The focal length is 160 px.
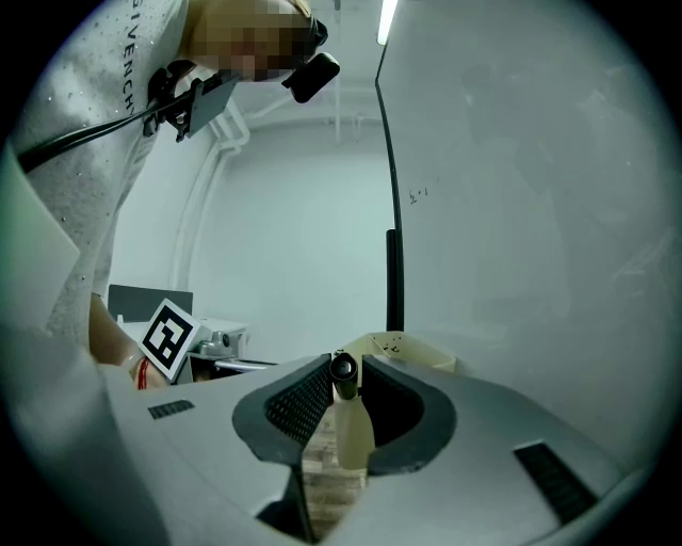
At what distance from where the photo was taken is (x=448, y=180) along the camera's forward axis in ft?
0.446

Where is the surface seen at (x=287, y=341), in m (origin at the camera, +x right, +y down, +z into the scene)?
(-0.538, 0.698, 1.489)

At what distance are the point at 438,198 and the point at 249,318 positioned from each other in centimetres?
180.0

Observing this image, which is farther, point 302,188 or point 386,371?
point 302,188

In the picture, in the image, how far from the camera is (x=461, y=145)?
108mm

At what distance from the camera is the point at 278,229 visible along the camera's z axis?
160.7 cm

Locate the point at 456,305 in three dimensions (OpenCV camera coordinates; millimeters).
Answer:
(106, 31, 128)

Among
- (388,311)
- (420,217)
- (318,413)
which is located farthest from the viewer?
(388,311)

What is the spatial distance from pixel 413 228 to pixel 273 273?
1.562m

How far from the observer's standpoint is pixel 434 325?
0.157 m

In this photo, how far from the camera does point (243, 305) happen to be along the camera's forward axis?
4.975ft

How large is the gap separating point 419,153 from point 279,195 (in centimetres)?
181.3

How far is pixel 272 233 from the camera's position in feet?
5.258

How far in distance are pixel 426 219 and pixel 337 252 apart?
55.86 inches

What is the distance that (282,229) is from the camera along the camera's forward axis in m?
1.607

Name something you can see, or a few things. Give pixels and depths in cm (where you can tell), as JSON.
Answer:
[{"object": "pale tray", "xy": [410, 350], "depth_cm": 19.3}, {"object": "whiteboard marker", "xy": [343, 374]}]

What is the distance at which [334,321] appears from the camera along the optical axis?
1.512 meters

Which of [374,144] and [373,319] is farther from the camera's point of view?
[374,144]
